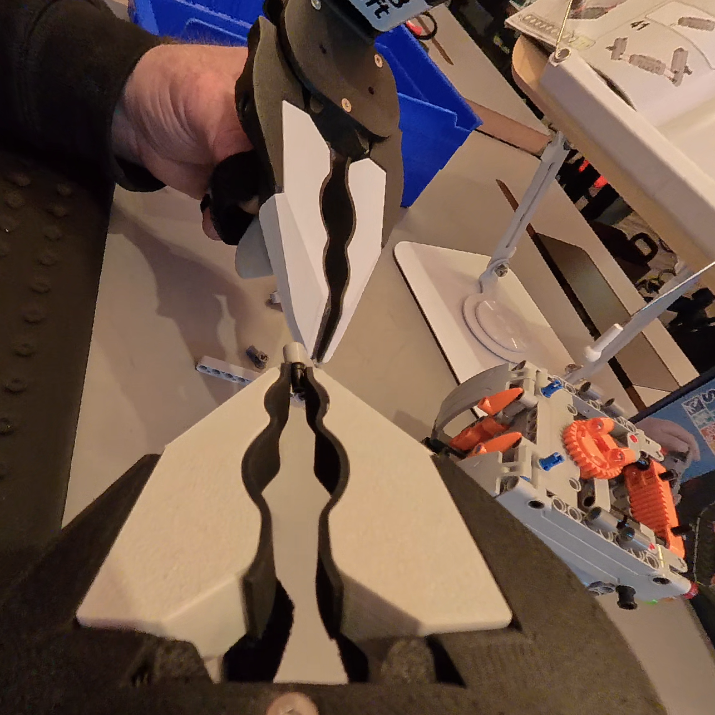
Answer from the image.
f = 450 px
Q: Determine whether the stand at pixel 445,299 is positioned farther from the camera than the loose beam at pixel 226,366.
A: yes
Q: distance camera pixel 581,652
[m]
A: 0.060 m
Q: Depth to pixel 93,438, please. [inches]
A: 8.2 in
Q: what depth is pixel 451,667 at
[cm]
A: 5.6 cm
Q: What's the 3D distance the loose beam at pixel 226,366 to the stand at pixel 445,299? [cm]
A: 24.6 cm
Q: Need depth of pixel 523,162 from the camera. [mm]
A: 852 mm
